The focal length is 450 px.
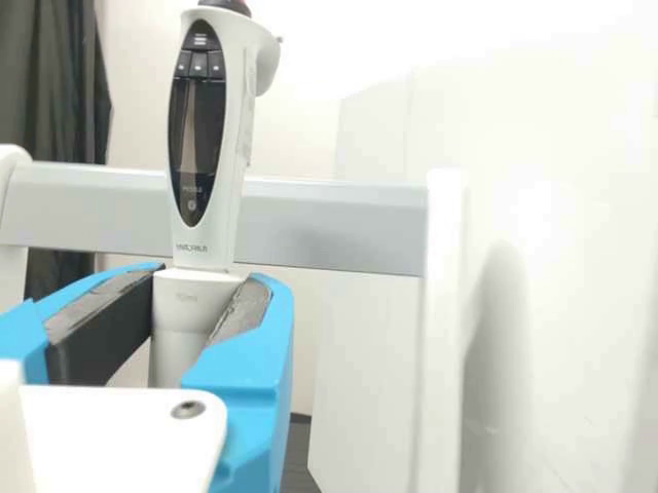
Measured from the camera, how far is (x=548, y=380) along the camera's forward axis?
0.24 metres

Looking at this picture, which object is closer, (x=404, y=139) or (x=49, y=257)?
(x=404, y=139)

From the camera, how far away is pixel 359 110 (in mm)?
455

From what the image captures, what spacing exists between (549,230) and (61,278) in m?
1.21

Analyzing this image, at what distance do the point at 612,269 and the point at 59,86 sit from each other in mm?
1175

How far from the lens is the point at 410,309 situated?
0.35 m

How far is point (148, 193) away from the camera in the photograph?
0.27 meters

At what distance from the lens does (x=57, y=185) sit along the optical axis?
271 millimetres

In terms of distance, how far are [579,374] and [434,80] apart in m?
0.23

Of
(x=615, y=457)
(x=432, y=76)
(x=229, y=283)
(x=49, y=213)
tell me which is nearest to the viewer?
(x=229, y=283)

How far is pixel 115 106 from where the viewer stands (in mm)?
1111

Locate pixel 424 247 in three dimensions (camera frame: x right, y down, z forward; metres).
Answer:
(0.050, 0.000, 0.246)

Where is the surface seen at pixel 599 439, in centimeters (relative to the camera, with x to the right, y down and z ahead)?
(12.7, 9.2, 21.6)

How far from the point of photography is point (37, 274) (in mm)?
1146

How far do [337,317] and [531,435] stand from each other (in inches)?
10.64

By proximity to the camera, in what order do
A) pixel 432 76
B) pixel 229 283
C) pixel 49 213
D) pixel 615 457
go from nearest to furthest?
pixel 229 283, pixel 615 457, pixel 49 213, pixel 432 76

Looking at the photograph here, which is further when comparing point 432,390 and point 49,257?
point 49,257

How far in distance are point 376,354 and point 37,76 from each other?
1.04 meters

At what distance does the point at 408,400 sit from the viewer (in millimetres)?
349

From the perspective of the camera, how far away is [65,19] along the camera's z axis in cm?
102.6

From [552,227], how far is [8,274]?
31.9 cm

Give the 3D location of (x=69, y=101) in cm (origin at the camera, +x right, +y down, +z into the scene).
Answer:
(-61.4, -33.9, 105.6)

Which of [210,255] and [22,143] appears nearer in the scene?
[210,255]
